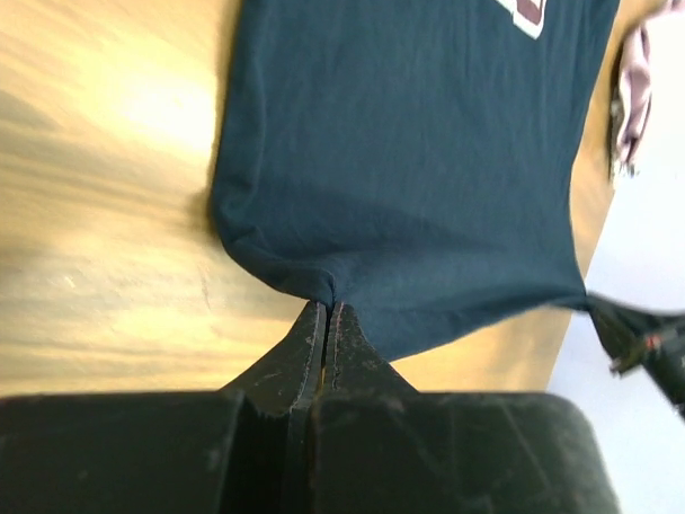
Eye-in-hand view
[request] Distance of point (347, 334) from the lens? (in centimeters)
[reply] 11 cm
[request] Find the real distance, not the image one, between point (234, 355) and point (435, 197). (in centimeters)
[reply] 18 cm
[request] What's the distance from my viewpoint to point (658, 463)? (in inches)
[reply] 28 in
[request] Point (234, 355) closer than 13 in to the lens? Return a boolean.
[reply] true
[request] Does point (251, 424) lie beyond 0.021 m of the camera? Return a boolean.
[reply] true
